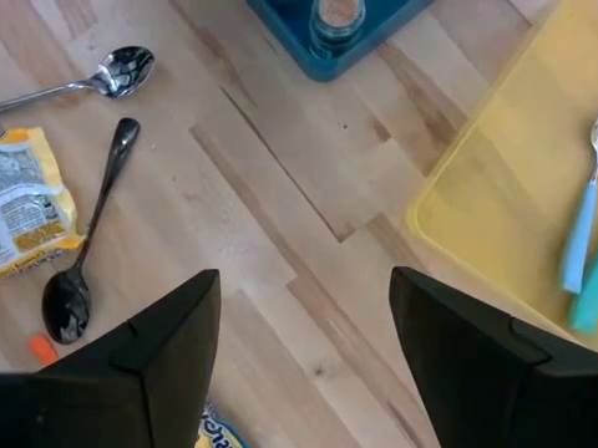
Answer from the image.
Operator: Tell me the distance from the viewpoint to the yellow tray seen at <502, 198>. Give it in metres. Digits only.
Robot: 0.336
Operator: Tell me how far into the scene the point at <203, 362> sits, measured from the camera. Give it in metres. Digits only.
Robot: 0.089
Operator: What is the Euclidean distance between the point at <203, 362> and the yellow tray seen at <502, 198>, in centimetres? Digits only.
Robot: 31.3
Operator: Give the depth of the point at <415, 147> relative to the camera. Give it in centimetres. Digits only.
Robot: 33.8
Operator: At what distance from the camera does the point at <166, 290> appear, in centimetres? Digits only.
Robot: 33.9
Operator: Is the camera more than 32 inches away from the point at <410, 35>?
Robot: no
